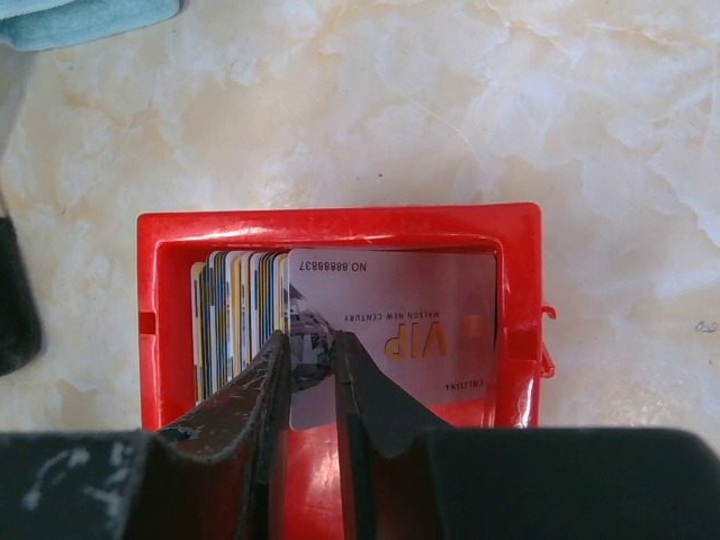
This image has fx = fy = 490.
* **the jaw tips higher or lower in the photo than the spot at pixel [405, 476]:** higher
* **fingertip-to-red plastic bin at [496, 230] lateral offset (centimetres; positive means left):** -4.5
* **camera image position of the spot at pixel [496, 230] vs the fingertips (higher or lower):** higher
